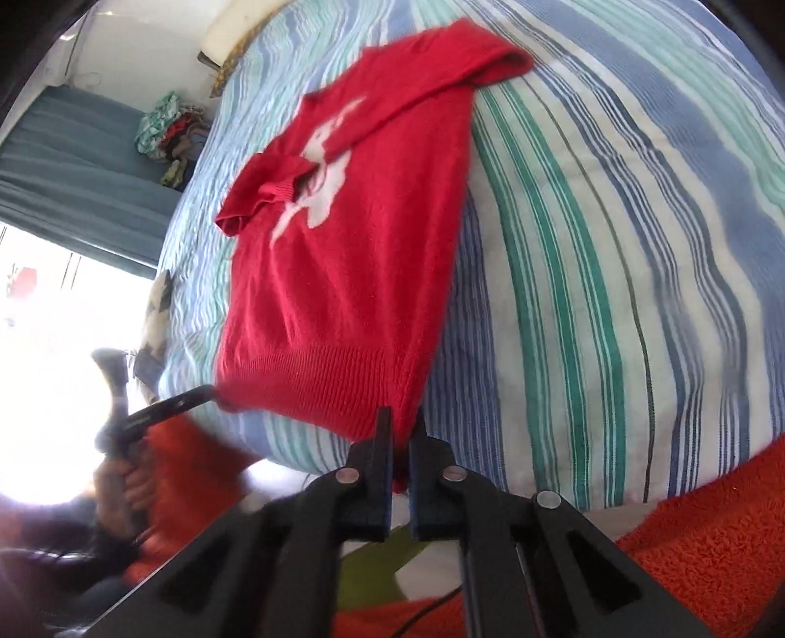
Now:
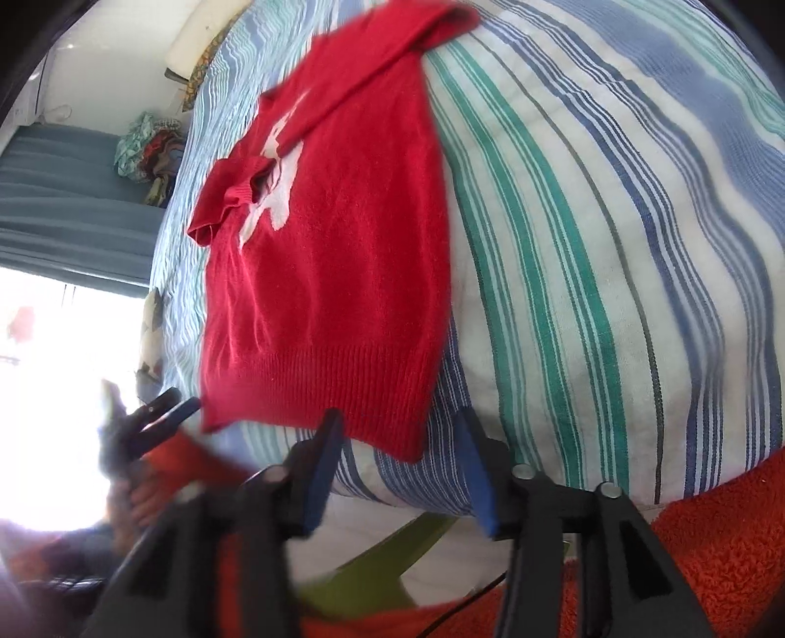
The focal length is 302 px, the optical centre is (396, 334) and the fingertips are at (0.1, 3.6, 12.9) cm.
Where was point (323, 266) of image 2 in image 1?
[354, 268]
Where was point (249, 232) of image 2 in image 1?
[282, 229]
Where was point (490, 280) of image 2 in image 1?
[527, 309]
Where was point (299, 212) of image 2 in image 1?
[338, 216]
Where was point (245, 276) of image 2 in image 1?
[273, 270]
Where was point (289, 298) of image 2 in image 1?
[319, 296]
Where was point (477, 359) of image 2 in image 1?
[508, 373]
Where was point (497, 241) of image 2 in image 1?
[535, 278]
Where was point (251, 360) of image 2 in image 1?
[278, 354]
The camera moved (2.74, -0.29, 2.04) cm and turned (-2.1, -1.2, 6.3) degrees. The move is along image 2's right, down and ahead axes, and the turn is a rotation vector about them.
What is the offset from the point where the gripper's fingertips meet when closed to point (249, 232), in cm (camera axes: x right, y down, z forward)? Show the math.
In image 1: (282, 229)
Lens distortion: too large to triangulate
Estimated depth ≈ 25.6 cm
Right of the camera ≈ -14.2 cm
Down from the camera ≈ -9.8 cm
Offset = (right, down, depth) − fingertips = (-14.2, -9.8, 25.6) − (0.1, 3.6, 12.9) = (-14.3, -13.4, 12.7) cm
If I closed now, would that point be between the fingertips? no
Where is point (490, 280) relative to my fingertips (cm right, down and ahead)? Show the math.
In image 1: (527, 309)
Lens distortion: too large to triangulate
Estimated depth ≈ 11.4 cm
Right of the camera ≈ 3.7 cm
Down from the camera ≈ -2.1 cm
Offset = (right, down, depth) − fingertips = (3.7, -2.1, 11.4) − (0.1, 3.6, 12.9) = (3.6, -5.7, -1.5) cm
If I closed now, would that point be between the fingertips? no
